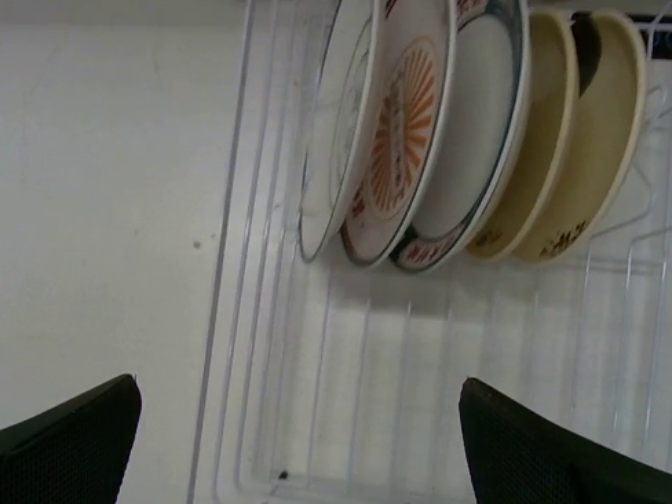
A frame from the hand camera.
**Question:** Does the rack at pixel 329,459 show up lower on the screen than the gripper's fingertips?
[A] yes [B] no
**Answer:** A

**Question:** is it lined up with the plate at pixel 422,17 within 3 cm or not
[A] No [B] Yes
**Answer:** A

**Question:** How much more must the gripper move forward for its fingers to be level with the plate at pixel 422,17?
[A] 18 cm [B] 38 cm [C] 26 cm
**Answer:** C

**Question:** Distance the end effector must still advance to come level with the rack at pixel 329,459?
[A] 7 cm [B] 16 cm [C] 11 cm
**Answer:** C

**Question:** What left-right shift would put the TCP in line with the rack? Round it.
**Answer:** right 1 cm

